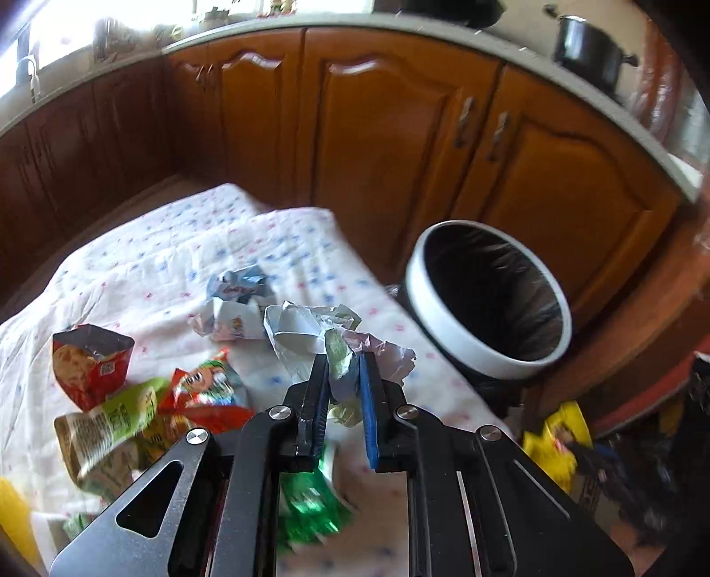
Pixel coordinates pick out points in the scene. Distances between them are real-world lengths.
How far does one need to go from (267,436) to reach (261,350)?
0.141m

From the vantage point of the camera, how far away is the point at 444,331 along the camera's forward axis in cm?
21.2

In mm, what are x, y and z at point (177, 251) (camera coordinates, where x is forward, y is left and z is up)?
(256, 177, 43)

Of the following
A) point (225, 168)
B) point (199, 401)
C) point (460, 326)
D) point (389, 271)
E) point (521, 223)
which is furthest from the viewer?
point (225, 168)

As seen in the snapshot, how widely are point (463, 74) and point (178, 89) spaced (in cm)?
109.7

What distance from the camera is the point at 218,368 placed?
0.489 ft

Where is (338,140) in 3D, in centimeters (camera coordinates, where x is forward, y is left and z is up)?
(58.9, 0.9, 36.4)

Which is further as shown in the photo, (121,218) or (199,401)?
(121,218)

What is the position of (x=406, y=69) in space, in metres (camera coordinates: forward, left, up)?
(0.389, -0.124, 0.427)

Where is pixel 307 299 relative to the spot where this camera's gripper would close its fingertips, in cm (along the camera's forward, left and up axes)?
(10.5, 3.0, 2.8)

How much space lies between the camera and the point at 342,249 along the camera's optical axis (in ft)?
0.932

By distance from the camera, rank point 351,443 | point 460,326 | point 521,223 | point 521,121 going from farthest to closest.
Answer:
point 521,223 > point 521,121 > point 460,326 > point 351,443

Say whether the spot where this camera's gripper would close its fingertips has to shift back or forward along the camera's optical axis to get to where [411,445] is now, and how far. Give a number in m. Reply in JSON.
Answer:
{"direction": "back", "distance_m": 0.067}

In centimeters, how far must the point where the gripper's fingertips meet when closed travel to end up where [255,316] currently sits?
8.5

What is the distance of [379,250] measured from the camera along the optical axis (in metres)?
0.741

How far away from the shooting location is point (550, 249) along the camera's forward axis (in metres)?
0.444

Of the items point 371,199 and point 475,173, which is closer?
point 475,173

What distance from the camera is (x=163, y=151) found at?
102.4 cm

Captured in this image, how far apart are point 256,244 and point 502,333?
0.338 meters

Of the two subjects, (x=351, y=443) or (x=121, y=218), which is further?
(x=121, y=218)

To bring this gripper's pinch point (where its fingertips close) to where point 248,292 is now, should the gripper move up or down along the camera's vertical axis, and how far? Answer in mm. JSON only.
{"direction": "up", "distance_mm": 34}

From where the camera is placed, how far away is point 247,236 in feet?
0.909

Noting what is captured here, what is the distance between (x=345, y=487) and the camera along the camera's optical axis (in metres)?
0.143

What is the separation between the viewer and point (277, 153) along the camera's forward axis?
0.724m

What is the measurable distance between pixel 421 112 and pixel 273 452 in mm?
571

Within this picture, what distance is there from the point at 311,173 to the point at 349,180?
5.00 inches

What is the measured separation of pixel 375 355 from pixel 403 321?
11.9cm
